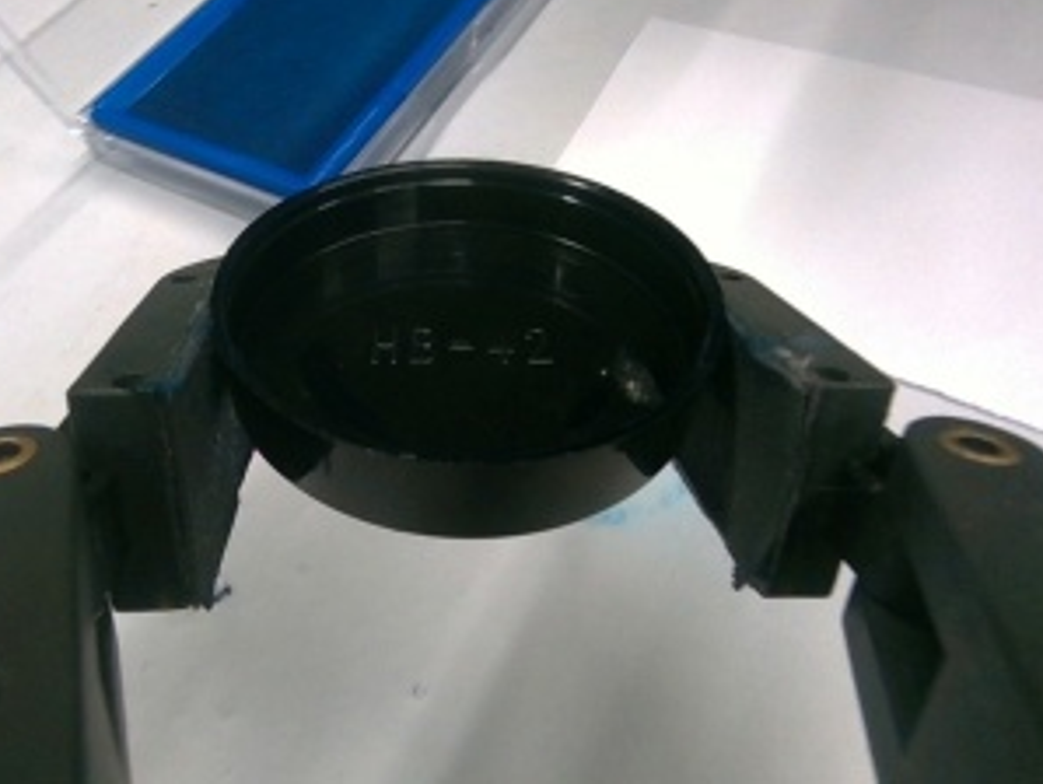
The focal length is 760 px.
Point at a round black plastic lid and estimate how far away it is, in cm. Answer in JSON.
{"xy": [467, 309], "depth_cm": 9.3}
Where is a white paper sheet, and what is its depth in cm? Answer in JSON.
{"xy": [929, 204], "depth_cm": 18.9}
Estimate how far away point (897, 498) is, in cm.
6.8
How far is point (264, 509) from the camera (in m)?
0.165
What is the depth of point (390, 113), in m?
0.210
